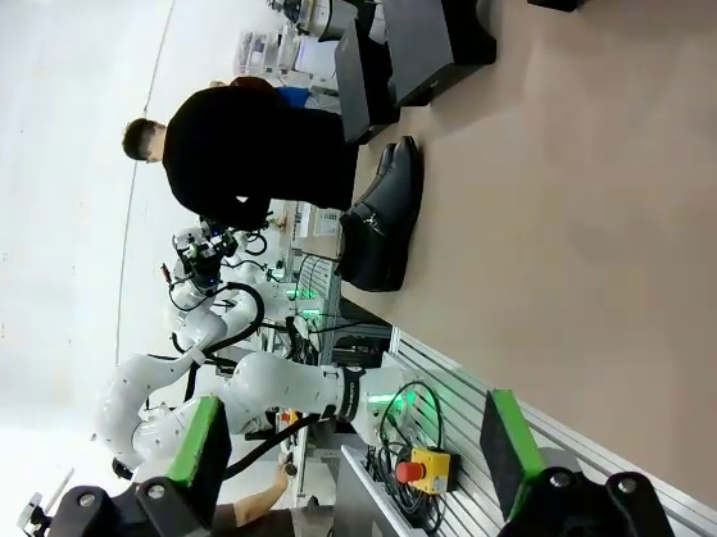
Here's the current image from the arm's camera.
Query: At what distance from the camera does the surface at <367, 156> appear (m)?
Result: Estimated at 1.117 meters.
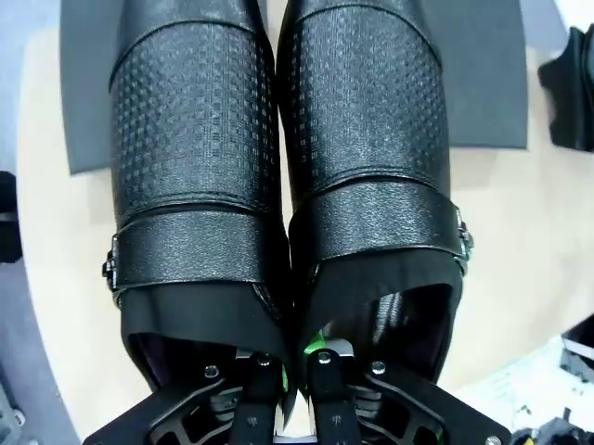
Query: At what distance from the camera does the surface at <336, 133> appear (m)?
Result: Estimated at 0.114 meters.
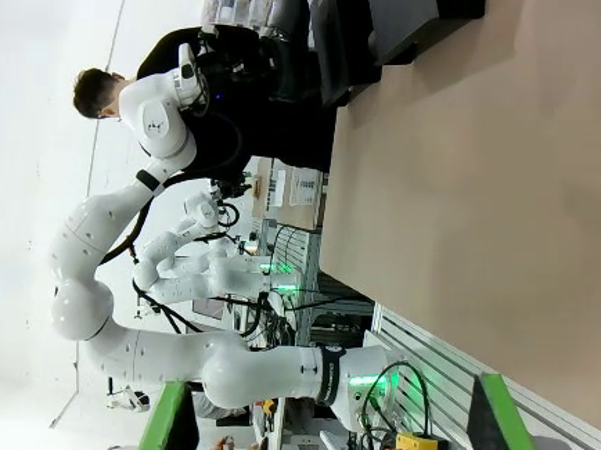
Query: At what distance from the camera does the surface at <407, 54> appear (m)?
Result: Estimated at 0.728 meters.
